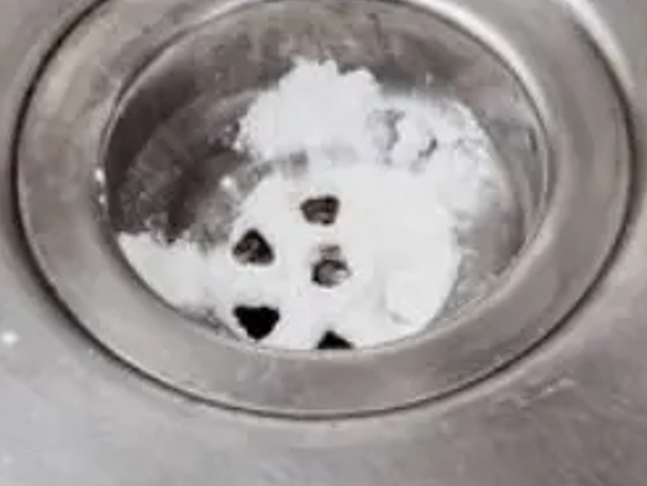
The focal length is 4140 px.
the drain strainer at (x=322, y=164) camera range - 30.5 inches
